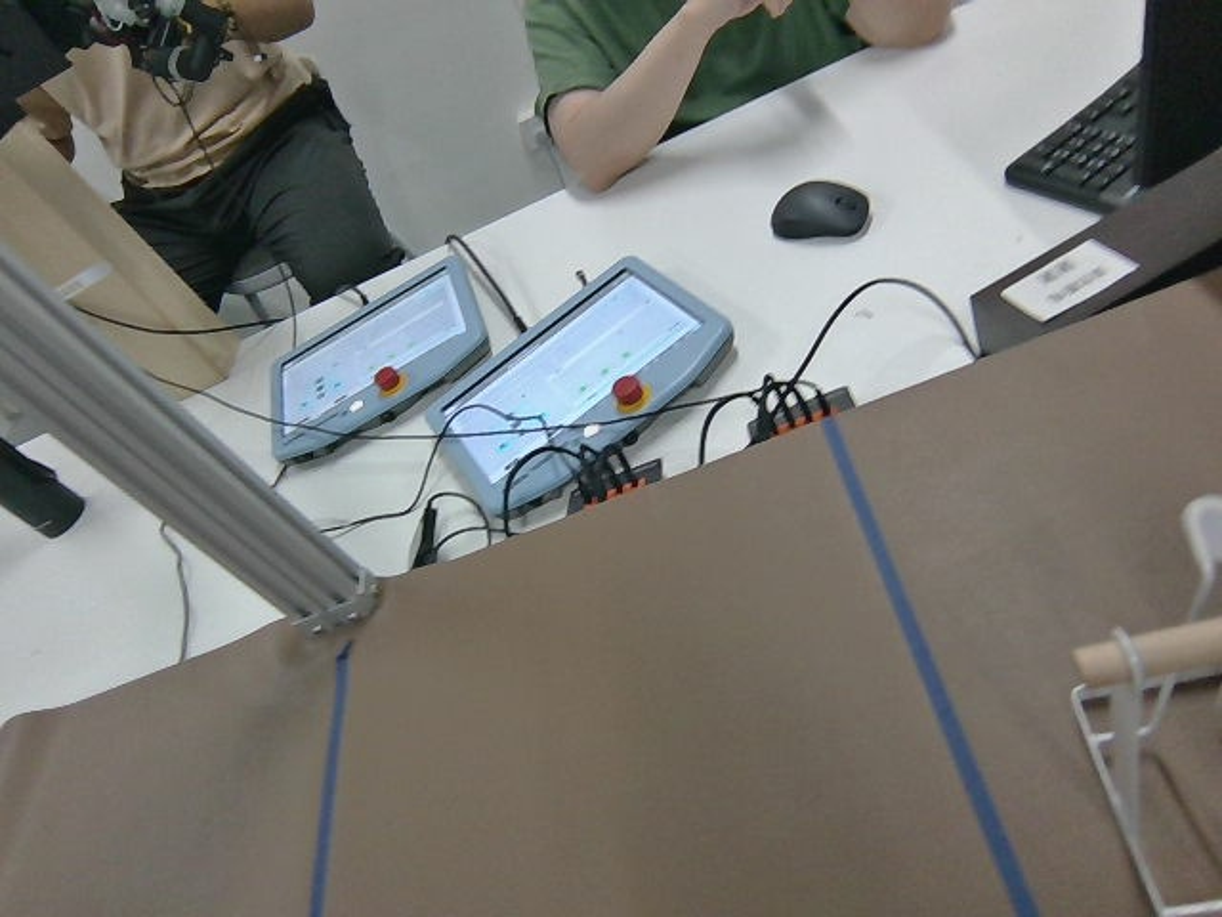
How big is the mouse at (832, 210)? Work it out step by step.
Physical span ≈ 9.6 cm
Edge pixels: (774, 210), (867, 210)
Span in the image = 867 - 774 = 93 px
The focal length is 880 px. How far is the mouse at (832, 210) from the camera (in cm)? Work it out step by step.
Distance = focal length * physical span / span in the image = 880 * 9.6 / 93 = 90.8 cm
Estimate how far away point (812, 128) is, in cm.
106.0
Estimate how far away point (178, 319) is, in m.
1.240
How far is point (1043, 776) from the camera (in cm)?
42.4
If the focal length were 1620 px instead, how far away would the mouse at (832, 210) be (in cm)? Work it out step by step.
Distance = focal length * physical span / span in the image = 1620 * 9.6 / 93 = 167.2 cm
